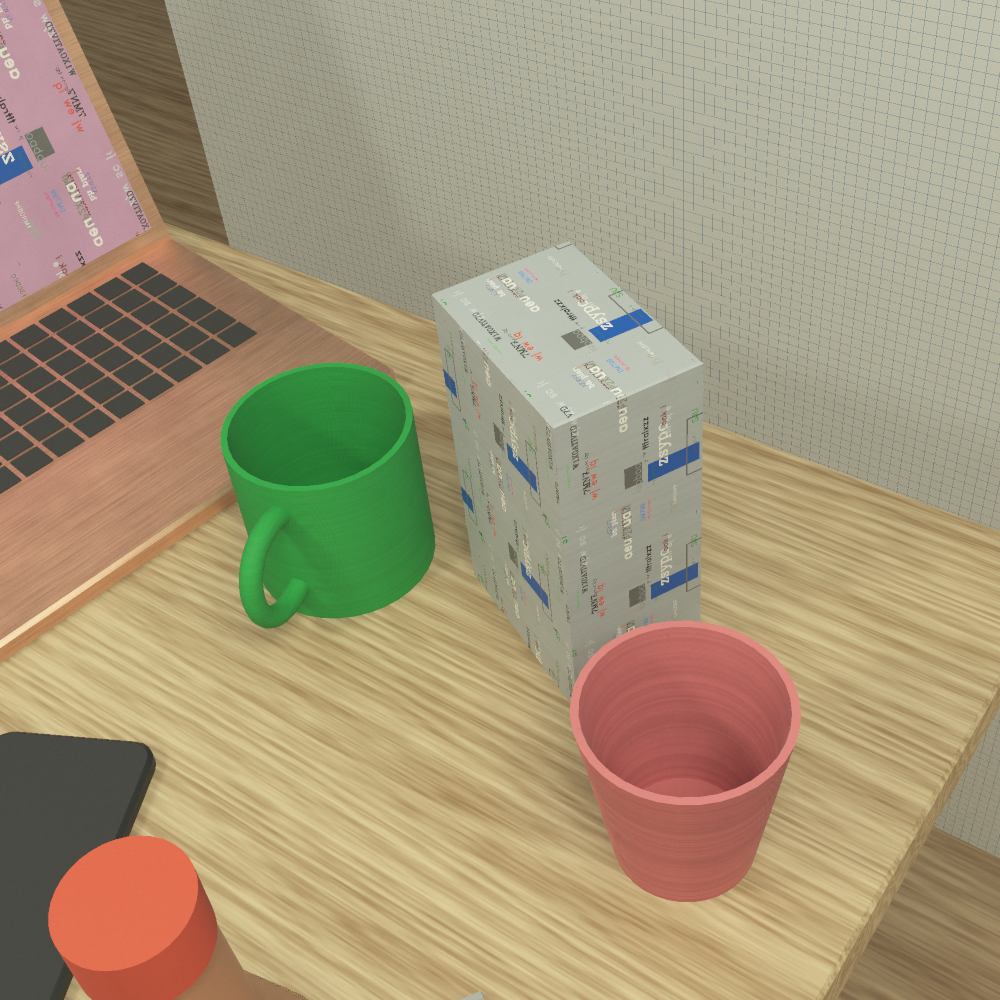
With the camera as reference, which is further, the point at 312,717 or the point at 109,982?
the point at 312,717

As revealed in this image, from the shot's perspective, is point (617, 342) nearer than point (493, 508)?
Yes

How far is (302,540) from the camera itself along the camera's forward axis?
0.61 m

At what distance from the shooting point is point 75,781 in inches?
22.79

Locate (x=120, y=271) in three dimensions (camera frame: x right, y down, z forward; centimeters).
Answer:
(-22.5, -13.6, 83.8)

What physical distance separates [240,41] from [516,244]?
300mm

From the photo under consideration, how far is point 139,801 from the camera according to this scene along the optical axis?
22.58 inches

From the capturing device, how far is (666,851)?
0.49m

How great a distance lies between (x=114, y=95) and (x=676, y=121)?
1.78 metres

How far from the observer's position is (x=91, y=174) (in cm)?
82.3

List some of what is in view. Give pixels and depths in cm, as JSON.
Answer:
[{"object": "cup", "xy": [685, 743], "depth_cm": 54.7}, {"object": "mug", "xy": [335, 524], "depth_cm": 60.0}]

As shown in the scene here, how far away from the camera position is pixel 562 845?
0.55m

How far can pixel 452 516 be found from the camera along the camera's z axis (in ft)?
2.24

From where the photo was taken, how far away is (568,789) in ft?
1.85

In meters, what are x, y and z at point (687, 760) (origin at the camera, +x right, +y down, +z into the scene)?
(0.073, 0.102, 0.552)

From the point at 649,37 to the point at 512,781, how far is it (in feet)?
1.90

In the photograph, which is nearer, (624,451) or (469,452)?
(624,451)

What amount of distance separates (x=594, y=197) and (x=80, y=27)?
1987 mm
